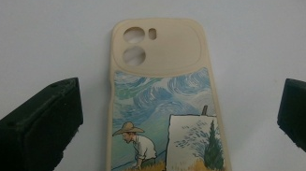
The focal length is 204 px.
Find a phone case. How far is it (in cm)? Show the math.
Pixel: (165, 109)
Opposite edges: (110, 100), (218, 100)
Size in the image = 218 − 110 = 108 px
Real size ≈ 8.2 cm
Depth = focal length × real size / size in the image = 204 × 8.2 / 108 = 15.5 cm
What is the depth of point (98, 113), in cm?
15.7
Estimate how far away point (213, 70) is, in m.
0.180
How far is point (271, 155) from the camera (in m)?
0.151
